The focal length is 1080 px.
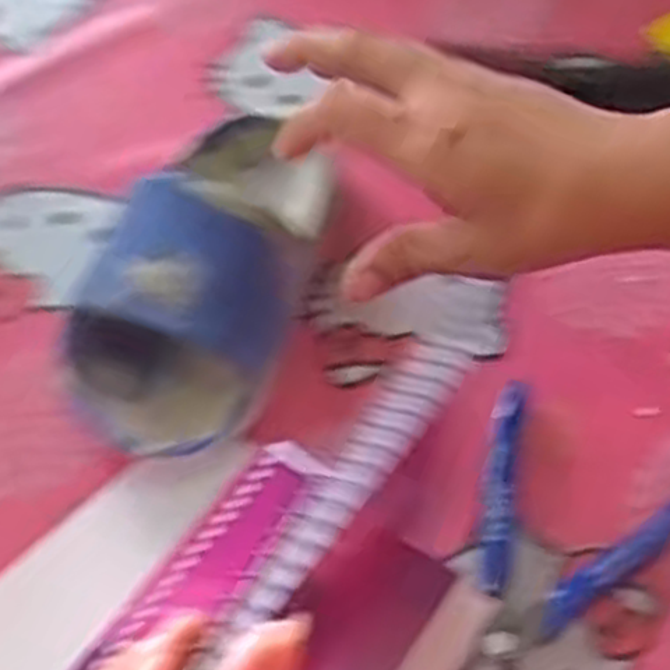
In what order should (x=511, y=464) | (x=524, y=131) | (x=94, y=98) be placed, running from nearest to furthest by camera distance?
(x=524, y=131)
(x=511, y=464)
(x=94, y=98)

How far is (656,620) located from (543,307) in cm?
14.0

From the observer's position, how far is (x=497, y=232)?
38.9 centimetres

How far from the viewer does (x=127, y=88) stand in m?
0.532

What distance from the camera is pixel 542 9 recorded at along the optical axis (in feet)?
1.833

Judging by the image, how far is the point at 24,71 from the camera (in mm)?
535

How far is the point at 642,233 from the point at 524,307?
85 millimetres

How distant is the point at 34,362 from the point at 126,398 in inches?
1.96

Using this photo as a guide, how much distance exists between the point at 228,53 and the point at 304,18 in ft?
0.157

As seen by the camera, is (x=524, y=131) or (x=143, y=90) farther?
(x=143, y=90)

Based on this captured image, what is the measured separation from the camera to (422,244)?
40.5cm

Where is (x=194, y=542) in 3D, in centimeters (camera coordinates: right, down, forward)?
(-4.4, 6.5, 33.9)

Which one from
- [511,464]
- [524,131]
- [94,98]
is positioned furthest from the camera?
[94,98]

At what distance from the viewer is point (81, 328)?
16.28 inches

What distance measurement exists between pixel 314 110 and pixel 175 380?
4.60 inches

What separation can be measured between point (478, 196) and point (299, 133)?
2.77 inches

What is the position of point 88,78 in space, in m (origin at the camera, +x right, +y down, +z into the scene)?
(-0.118, -0.123, 0.534)

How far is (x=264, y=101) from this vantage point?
0.528 m

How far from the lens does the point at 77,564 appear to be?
39.8cm

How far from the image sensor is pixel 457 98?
0.382 m

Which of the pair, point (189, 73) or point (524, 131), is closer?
point (524, 131)

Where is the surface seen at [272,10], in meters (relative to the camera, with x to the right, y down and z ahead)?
(-0.031, -0.166, 0.566)

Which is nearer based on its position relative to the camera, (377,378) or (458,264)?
(458,264)
